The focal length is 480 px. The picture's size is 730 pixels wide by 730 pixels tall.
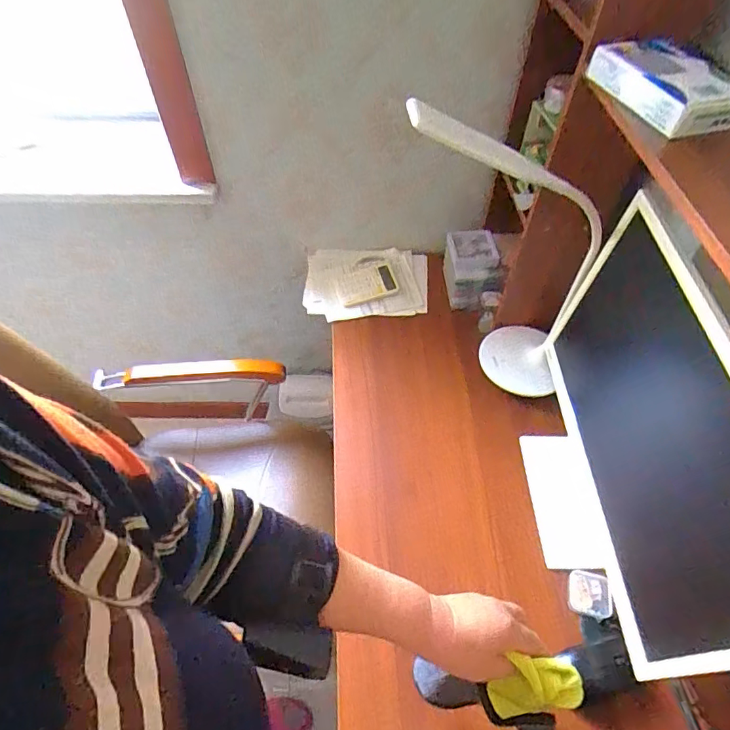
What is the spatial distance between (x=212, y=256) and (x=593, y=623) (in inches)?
42.10

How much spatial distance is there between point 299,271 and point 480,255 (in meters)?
0.470

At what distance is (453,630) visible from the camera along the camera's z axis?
422 mm

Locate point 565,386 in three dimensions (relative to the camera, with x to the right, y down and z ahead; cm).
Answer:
(35.2, 3.9, 82.9)

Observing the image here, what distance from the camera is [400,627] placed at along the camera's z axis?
41.7 centimetres

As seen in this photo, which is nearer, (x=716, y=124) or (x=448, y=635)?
(x=448, y=635)

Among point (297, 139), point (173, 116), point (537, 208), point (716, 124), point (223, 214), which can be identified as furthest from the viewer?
point (223, 214)

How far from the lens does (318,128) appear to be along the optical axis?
3.135 ft

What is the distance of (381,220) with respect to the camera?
115.1 cm

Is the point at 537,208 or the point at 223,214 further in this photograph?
the point at 223,214

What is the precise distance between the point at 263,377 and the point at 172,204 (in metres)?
0.412

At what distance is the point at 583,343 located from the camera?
0.777 meters

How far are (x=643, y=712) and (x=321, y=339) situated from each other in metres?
1.109

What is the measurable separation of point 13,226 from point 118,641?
47.00 inches

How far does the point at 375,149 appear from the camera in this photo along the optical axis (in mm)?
1011

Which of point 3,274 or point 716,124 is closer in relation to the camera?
point 716,124

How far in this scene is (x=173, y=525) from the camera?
30.4cm

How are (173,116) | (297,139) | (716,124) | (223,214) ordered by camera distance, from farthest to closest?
(223,214), (297,139), (173,116), (716,124)

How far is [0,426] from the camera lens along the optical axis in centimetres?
19.3

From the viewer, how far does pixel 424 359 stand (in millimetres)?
964

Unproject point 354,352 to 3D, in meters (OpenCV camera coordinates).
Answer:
(-0.022, -0.025, 0.998)

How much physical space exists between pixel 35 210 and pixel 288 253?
1.763 ft

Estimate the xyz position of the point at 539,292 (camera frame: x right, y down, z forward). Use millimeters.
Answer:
(327, -134, 890)
